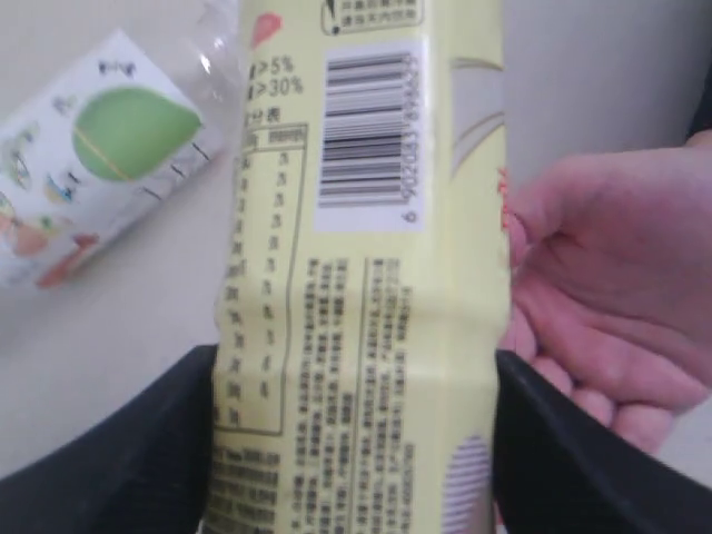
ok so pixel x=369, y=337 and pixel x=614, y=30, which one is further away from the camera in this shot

Pixel x=614, y=30

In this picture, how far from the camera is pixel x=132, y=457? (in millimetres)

About 74 millimeters

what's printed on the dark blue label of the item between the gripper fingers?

The label is pale yellow, not dark blue; it has a barcode and text

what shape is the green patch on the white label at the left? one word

Oval

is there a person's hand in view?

Yes, on the right

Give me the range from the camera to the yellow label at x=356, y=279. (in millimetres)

About 87 millimeters

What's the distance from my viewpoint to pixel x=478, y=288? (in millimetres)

About 92 millimeters

